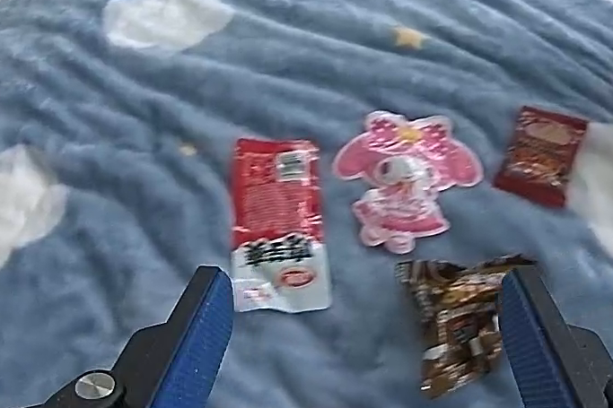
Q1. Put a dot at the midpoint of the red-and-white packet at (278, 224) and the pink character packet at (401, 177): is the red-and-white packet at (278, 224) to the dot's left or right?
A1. Left

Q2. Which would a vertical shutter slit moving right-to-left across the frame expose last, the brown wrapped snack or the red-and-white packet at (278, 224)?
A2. The red-and-white packet

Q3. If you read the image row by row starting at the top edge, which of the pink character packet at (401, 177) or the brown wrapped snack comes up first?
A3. The pink character packet

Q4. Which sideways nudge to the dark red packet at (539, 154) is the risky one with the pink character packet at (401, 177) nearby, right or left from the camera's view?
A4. Left

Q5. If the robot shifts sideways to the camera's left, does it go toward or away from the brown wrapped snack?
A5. Away from

